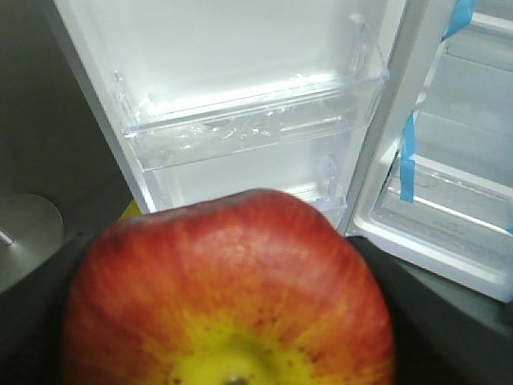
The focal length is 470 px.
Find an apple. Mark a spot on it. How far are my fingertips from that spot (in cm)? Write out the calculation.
Where the fingertips would meet: at (227, 270), depth ≈ 12.0 cm
Apple: at (237, 294), depth ≈ 8.4 cm
Ahead = object depth - fingertip depth = 8.4 - 12.0 = -3.6 cm
Right of the fingertips ≈ 0.2 cm
Down from the fingertips ≈ -0.5 cm
Straight-line distance = √(ahead² + right² + down²) = √((-3.6)² + 0.2² + (-0.5)²) = 3.6 cm
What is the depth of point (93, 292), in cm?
8.5
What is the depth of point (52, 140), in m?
1.46
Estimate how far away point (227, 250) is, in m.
0.09
